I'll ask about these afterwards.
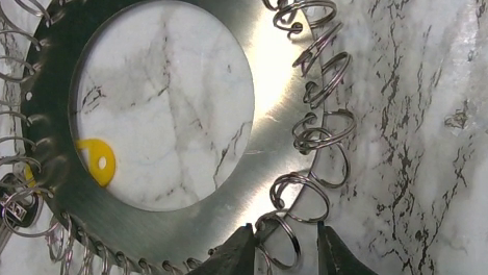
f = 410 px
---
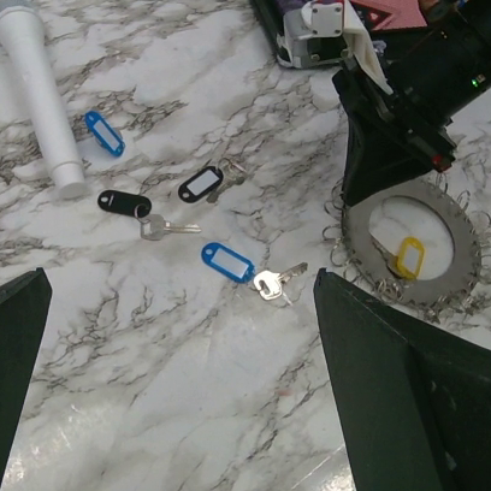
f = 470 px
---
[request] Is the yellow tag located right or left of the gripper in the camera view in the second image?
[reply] Right
